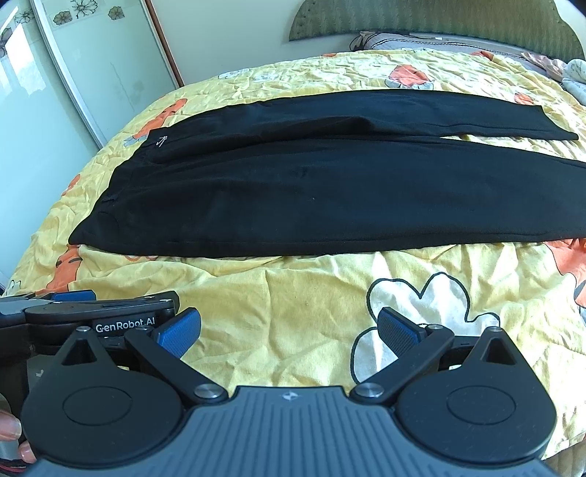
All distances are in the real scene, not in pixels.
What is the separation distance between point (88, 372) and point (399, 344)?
11.2 centimetres

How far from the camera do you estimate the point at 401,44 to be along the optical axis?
82.5 centimetres

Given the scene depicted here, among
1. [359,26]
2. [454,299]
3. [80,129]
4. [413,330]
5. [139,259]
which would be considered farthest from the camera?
[359,26]

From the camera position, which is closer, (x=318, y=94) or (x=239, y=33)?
(x=318, y=94)

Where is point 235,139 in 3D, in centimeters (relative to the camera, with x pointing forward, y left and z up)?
(36.1, 7.9, 15.2)

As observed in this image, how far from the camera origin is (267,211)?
26.0cm

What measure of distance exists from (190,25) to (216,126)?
1.414m

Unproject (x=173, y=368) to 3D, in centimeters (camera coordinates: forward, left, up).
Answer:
(6.4, 3.2, -3.3)

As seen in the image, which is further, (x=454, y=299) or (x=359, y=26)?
(x=359, y=26)

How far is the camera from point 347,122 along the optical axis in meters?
0.318

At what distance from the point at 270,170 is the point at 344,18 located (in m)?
1.391

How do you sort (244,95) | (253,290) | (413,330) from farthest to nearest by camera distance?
(244,95), (253,290), (413,330)

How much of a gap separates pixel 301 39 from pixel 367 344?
1.611m

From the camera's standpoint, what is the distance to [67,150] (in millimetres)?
778

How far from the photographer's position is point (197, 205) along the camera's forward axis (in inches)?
11.39

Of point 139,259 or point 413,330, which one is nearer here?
point 413,330

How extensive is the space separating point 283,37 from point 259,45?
15.3 cm

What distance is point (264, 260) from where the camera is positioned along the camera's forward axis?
226 mm

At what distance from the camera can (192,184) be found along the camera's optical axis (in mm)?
318

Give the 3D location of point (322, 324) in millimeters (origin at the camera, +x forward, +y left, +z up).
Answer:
(182, -21, -53)

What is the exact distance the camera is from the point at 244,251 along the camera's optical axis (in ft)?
0.768

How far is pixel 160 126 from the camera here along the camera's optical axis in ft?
1.779

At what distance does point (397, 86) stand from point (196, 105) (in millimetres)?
459
